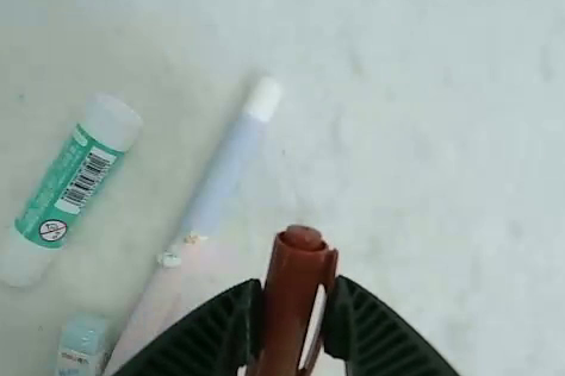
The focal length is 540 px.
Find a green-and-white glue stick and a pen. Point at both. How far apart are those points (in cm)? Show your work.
Green-and-white glue stick: pixel (106, 133), depth ≈ 19.2 cm
Pen: pixel (302, 264), depth ≈ 13.1 cm
Offset in the image plane ≈ 8.1 cm
Depth offset = 19.2 − 13.1 = 6.1 cm
Straight-line distance = √(offset in the image plane² + depth offset²) = √(8.1² + 6.1²) = 10.1 cm
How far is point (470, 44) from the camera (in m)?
0.186
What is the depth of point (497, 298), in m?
0.208
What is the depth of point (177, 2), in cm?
18.9
